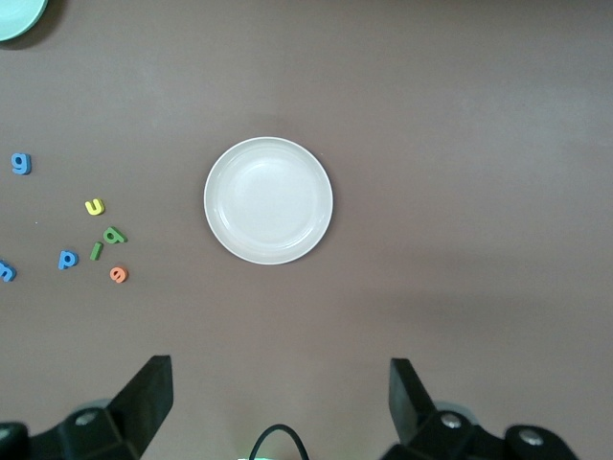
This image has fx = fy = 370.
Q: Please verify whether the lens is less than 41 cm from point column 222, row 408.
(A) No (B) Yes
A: A
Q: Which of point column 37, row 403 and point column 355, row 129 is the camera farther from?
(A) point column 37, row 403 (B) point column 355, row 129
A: A
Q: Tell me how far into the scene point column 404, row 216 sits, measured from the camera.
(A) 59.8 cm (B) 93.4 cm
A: A
